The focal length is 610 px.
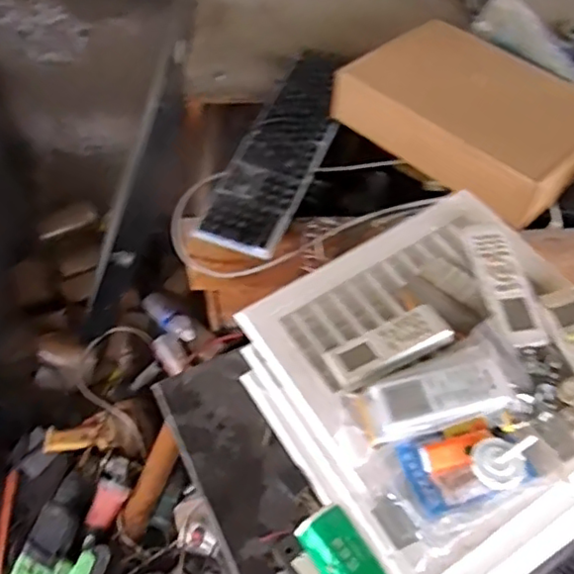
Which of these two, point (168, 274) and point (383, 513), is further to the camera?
point (168, 274)

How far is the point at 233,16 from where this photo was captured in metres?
1.232

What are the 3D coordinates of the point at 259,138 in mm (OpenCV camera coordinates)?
(-45, -245, 1005)

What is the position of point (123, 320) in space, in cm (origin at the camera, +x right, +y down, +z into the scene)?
(-46.3, 9.4, 173.0)

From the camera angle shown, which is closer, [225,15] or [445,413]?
[445,413]

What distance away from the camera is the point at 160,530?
1.387 m

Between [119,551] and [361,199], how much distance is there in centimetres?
91.2

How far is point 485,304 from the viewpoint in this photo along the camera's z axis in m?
0.652

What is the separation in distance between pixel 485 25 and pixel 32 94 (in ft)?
4.927

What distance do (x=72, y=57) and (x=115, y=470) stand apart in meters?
1.241

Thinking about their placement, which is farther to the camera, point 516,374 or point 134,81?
point 134,81

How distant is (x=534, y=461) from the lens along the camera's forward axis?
0.556 m

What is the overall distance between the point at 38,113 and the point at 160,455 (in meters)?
1.256

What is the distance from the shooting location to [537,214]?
87.9cm

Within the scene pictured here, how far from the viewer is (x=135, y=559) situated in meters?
1.352

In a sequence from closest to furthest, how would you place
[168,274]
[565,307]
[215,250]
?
[565,307] → [215,250] → [168,274]

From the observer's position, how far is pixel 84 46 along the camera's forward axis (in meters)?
1.827

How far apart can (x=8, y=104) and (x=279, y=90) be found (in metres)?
1.352

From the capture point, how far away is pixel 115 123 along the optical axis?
209.9 cm

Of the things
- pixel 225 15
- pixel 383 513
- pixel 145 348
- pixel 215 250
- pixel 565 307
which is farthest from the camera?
pixel 145 348

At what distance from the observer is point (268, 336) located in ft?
2.125

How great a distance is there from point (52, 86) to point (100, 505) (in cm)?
131.2

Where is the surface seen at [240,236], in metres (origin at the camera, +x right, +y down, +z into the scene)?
(-0.069, -0.076, 0.917)
